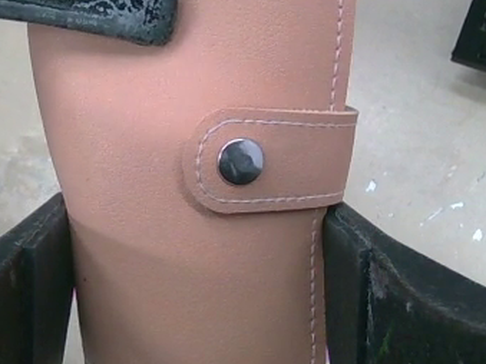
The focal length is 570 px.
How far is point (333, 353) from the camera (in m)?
0.131
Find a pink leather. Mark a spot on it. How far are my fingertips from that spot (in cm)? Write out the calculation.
Where the fingertips would meet: pixel (198, 206), depth ≈ 15.0 cm
Pink leather: pixel (201, 271), depth ≈ 11.9 cm
Ahead = object depth - fingertip depth = 11.9 - 15.0 = -3.1 cm
Right of the fingertips ≈ 0.1 cm
Down from the fingertips ≈ 1.1 cm
Straight-line distance = √(ahead² + right² + down²) = √((-3.1)² + 0.1² + 1.1²) = 3.3 cm
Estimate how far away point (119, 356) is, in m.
0.125
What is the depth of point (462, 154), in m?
0.372
